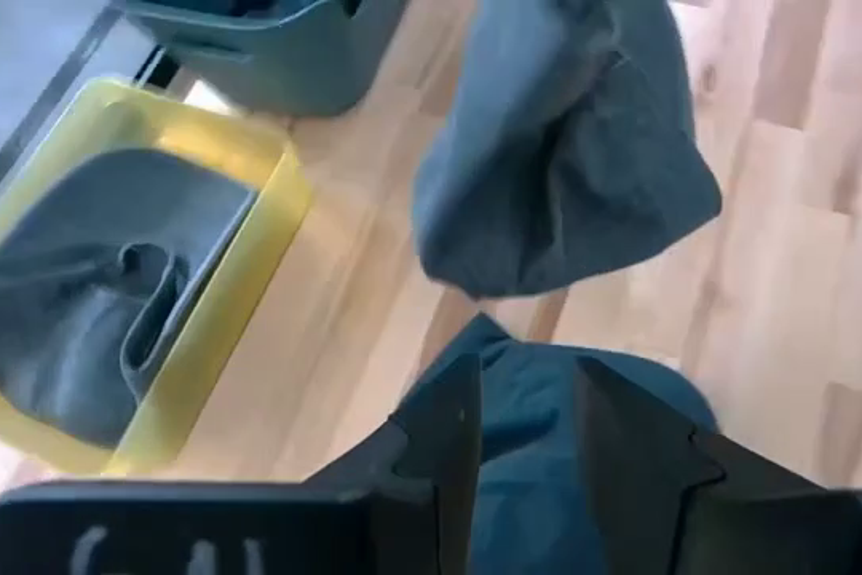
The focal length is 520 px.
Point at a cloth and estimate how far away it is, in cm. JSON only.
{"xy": [88, 281], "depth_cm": 37.2}
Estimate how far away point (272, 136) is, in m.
0.38
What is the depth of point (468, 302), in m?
0.38
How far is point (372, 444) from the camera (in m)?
0.07
